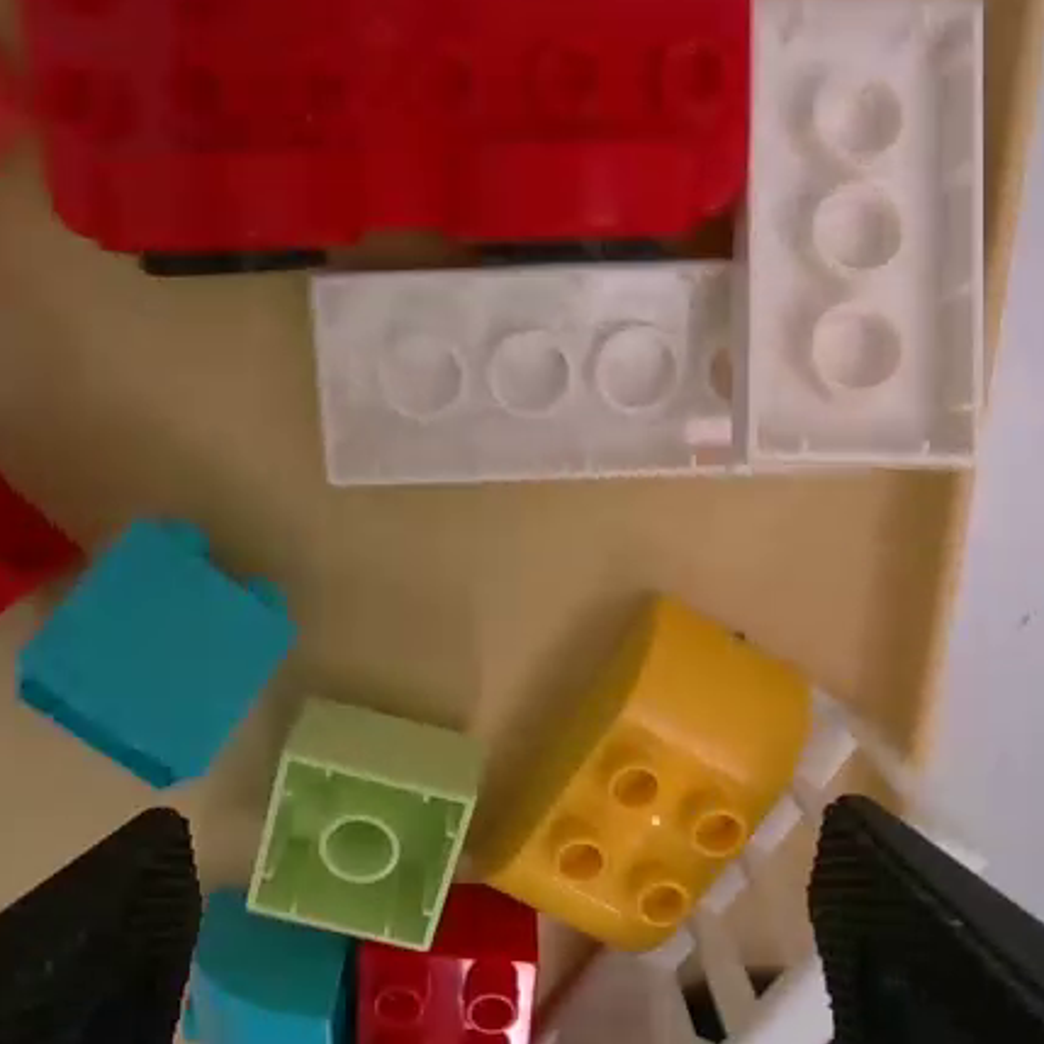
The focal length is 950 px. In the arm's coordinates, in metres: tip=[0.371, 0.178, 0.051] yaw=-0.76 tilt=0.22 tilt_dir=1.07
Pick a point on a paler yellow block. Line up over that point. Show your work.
Paler yellow block: pixel (653, 789)
Where the gripper would land: (531, 604)
Offset right in the image ~ 0.020 m
Offset up in the image ~ -0.024 m
Image right, in the arm's axes = (cos(yaw), sin(yaw)) = (cos(-0.76), sin(-0.76)) = (0.725, -0.689)
Image up, in the arm's axes = (-sin(yaw), cos(yaw)) = (0.689, 0.725)
Move = offset right * image right + offset up * image up = 0.020 * (0.725, -0.689) + (-0.024) * (0.689, 0.725) = (-0.002, -0.031) m
New position = tip + move = (0.371, 0.178) + (-0.002, -0.031) = (0.369, 0.147) m
Distance to move = sqrt((-0.002)**2 + (-0.031)**2) = 0.031 m
Lined up to begin with (within 0.02 m)? 0.031 >= 0.02, so no
